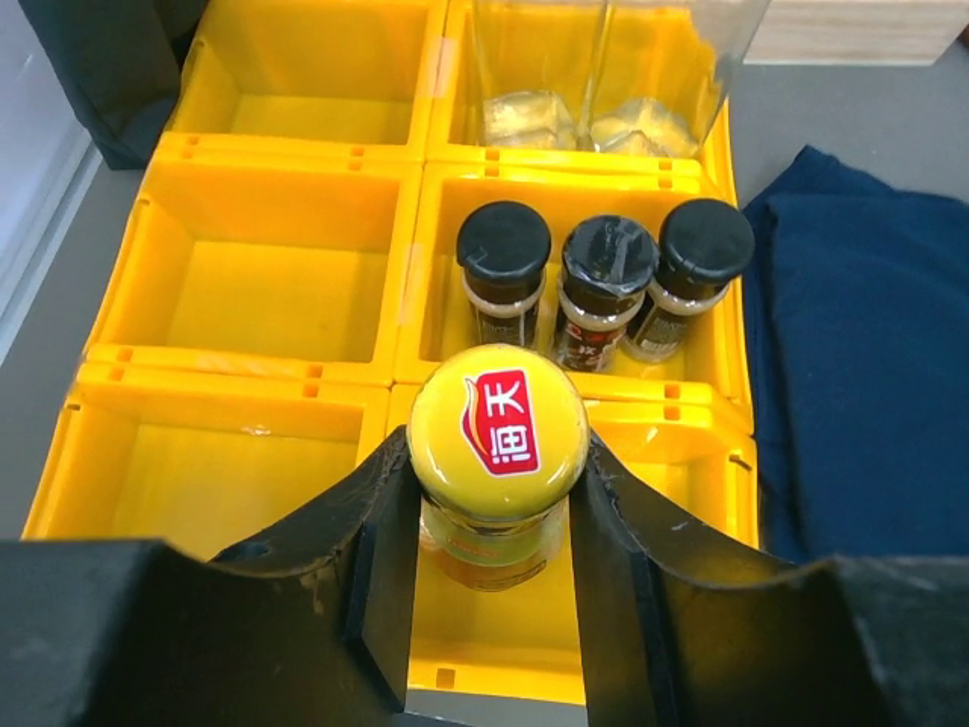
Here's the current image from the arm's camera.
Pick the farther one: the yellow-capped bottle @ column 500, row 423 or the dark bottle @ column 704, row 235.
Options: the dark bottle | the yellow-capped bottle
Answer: the dark bottle
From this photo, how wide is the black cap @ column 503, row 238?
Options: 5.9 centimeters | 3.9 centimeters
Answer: 3.9 centimeters
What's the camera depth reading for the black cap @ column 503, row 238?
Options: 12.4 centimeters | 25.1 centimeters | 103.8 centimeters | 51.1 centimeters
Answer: 25.1 centimeters
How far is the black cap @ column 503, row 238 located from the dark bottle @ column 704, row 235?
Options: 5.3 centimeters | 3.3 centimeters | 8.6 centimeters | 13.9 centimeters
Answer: 8.6 centimeters
